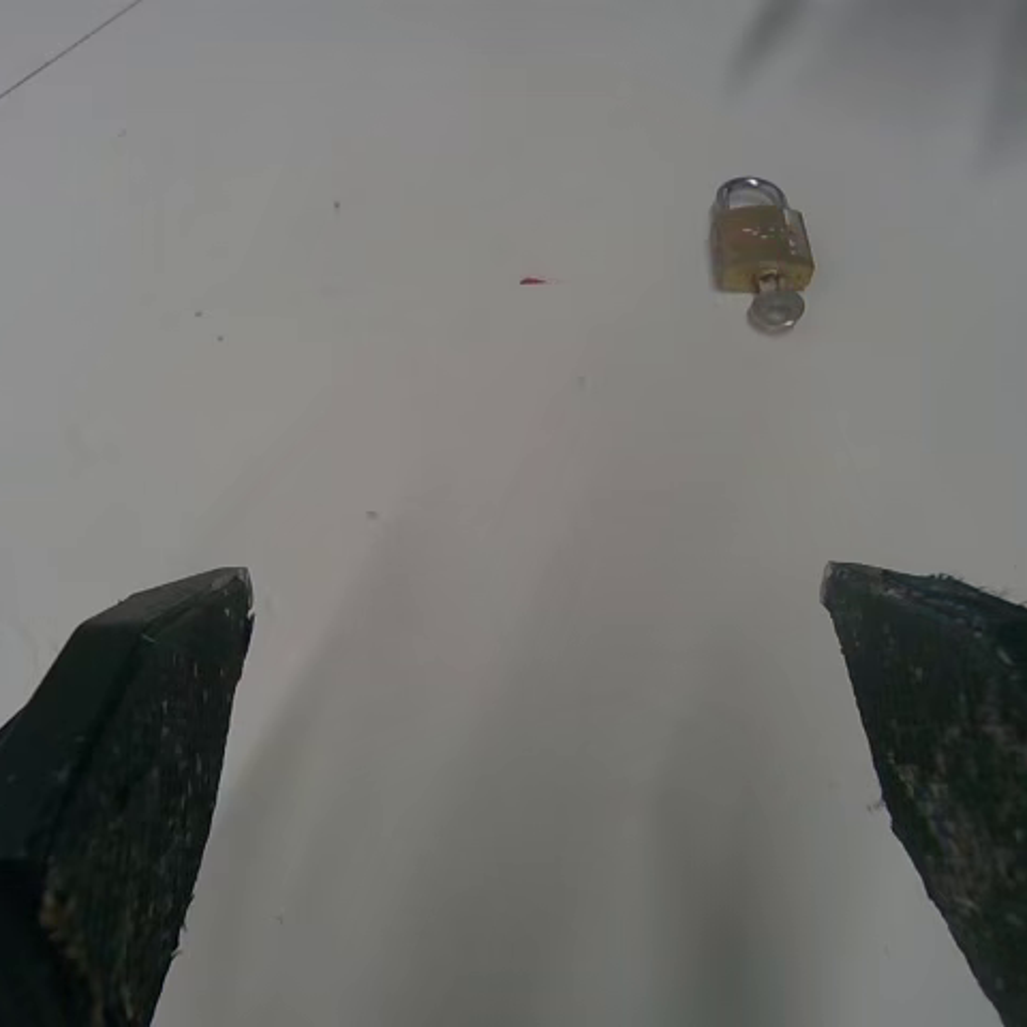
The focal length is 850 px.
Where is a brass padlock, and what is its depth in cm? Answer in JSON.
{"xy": [760, 247], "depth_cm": 20.5}
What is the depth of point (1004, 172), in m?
0.230
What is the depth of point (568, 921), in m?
0.133
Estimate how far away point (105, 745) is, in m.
0.064
